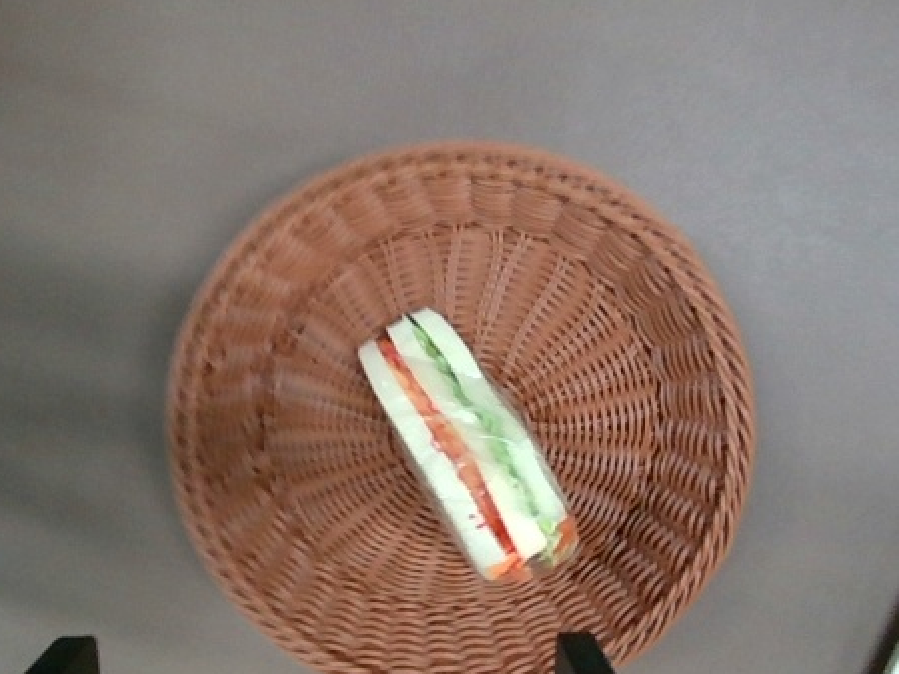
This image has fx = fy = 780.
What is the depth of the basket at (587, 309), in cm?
39.2
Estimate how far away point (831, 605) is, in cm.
45.5
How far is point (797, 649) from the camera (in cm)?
46.2
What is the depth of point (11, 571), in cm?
47.9
